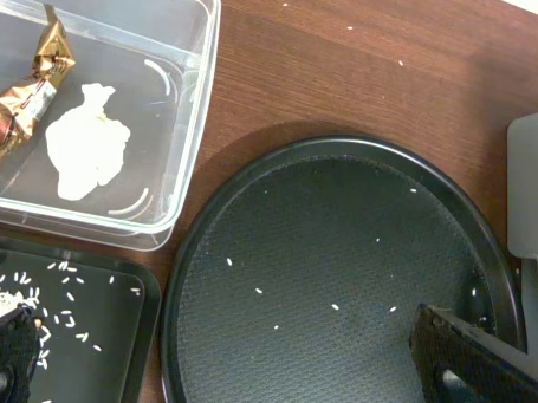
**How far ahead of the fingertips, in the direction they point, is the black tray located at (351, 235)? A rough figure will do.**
Approx. 25 cm

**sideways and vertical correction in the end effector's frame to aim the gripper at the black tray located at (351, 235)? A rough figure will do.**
Right by 12 cm and down by 13 cm

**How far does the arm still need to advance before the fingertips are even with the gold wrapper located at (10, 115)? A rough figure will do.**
Approx. 22 cm

